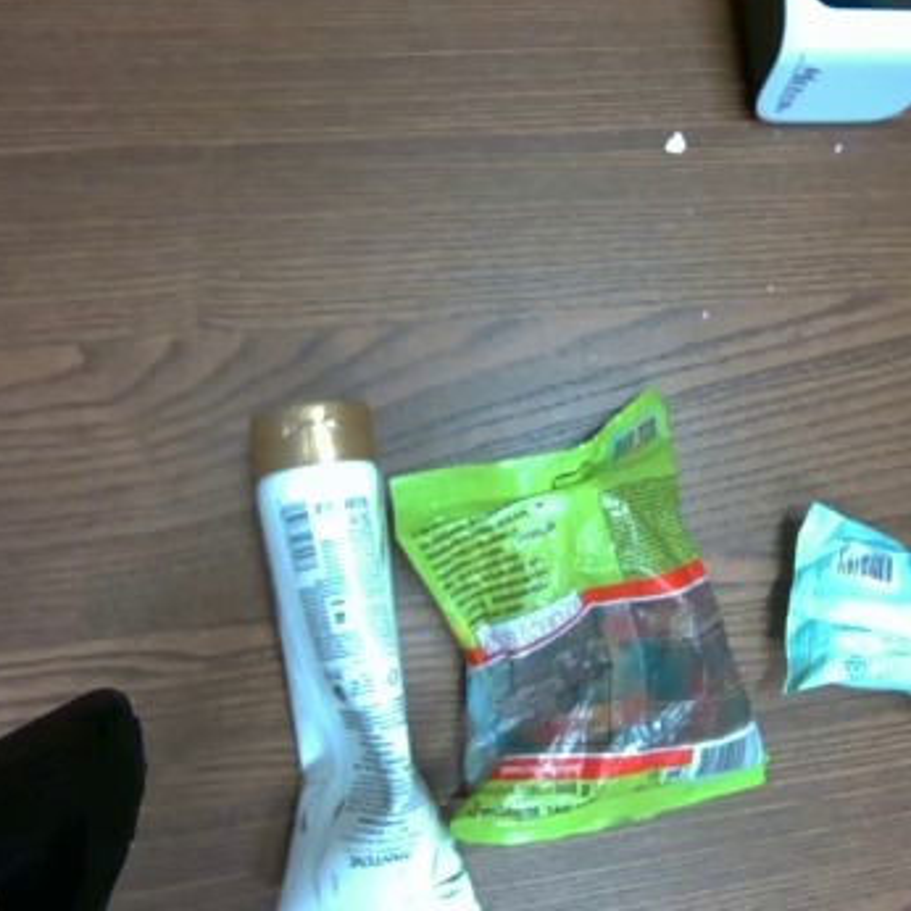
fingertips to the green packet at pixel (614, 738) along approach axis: 19 centimetres
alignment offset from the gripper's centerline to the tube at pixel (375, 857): left 7 centimetres / down 19 centimetres
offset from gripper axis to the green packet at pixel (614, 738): right 1 centimetre, down 19 centimetres
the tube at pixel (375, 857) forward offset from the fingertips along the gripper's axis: 13 centimetres
